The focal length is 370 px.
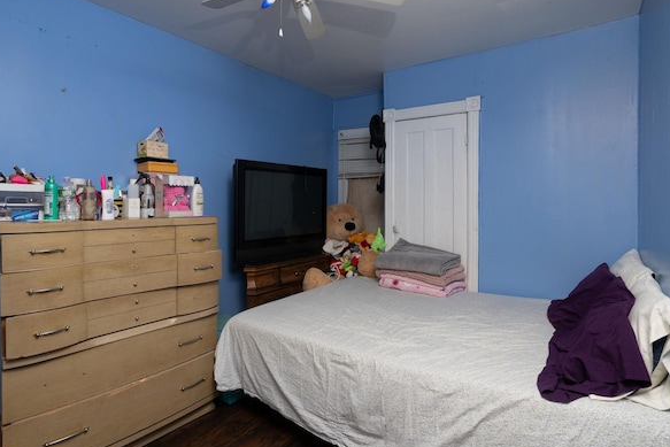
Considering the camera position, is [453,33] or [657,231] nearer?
[657,231]

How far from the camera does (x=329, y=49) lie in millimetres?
2870

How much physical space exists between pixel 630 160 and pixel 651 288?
55.3 inches

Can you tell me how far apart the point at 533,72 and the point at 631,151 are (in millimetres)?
834

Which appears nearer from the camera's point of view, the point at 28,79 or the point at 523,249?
the point at 28,79

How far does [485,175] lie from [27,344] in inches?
116

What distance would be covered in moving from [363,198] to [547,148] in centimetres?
186

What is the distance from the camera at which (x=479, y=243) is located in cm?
295

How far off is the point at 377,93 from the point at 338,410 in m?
3.17

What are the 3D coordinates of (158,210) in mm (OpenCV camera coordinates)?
(-1051, -74, 2194)

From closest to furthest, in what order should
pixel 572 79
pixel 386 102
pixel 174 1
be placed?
1. pixel 174 1
2. pixel 572 79
3. pixel 386 102

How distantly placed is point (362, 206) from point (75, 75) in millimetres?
2735

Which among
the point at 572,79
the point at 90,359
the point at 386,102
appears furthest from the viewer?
the point at 386,102

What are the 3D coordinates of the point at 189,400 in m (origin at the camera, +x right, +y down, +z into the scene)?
(-0.83, 1.01, 2.09)

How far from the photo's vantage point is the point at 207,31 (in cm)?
255

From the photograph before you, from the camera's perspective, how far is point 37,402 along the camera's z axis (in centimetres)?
152

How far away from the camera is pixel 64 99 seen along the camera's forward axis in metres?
2.06

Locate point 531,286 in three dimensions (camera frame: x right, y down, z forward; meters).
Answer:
(1.45, 0.47, 2.74)

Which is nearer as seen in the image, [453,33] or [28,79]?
[28,79]

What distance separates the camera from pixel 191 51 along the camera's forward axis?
2724mm

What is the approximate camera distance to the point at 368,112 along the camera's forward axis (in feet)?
13.0

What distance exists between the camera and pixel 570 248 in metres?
2.61

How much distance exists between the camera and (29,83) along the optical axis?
1.93m
